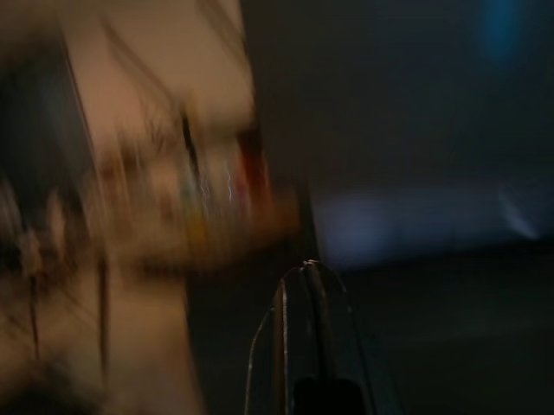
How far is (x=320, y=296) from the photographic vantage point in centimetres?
8.2

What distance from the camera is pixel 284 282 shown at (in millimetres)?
89

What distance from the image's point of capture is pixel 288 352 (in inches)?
3.32

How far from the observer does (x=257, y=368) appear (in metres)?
0.075

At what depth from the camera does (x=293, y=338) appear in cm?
8.6

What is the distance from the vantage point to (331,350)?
2.93 inches

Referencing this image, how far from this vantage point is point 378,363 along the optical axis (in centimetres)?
6.4
